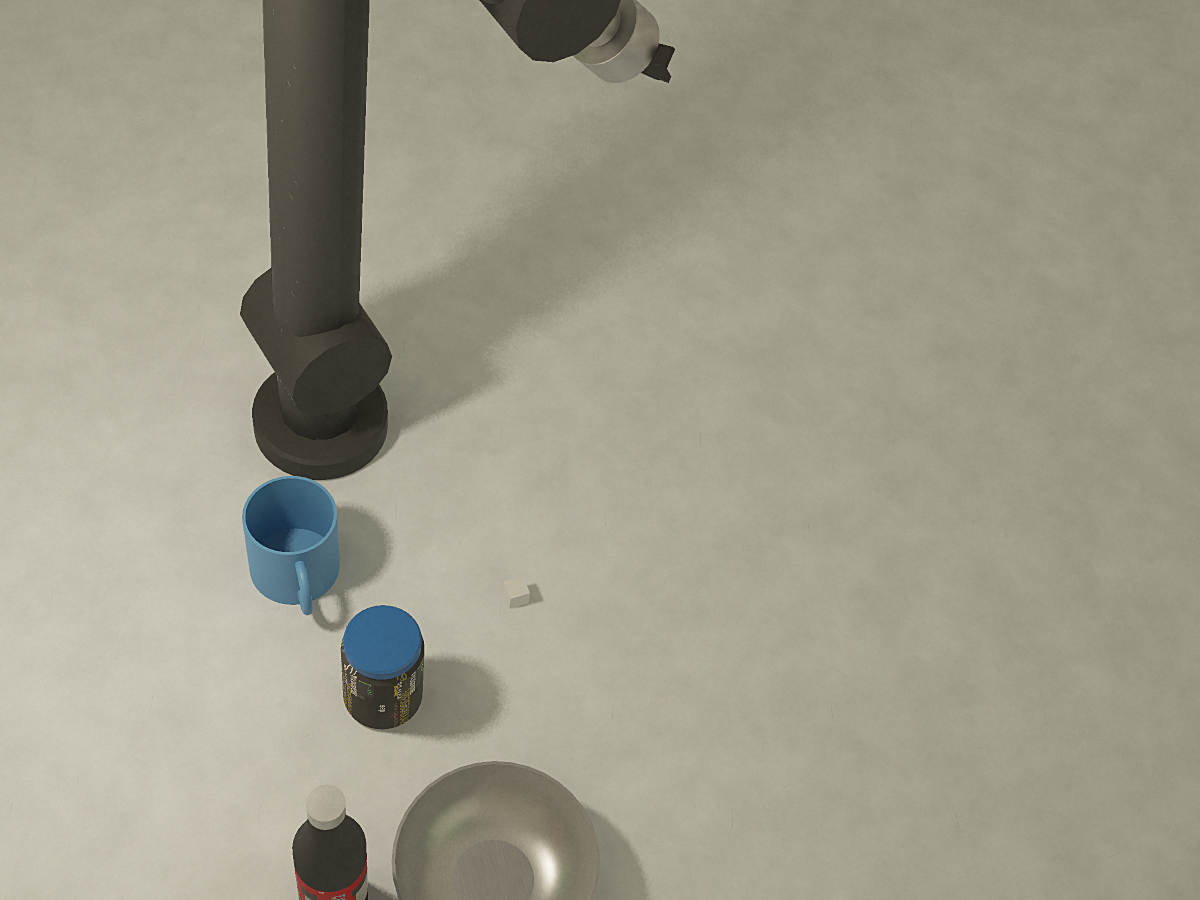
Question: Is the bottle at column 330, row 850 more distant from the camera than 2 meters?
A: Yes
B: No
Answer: B

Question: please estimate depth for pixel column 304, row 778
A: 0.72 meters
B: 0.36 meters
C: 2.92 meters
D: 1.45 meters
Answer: D

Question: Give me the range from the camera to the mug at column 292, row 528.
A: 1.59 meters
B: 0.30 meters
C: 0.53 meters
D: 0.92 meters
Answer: A

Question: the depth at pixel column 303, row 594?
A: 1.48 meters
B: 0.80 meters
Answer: A

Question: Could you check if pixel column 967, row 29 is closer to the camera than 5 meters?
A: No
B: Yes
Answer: B

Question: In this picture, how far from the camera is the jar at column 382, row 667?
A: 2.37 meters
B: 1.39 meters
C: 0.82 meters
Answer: B

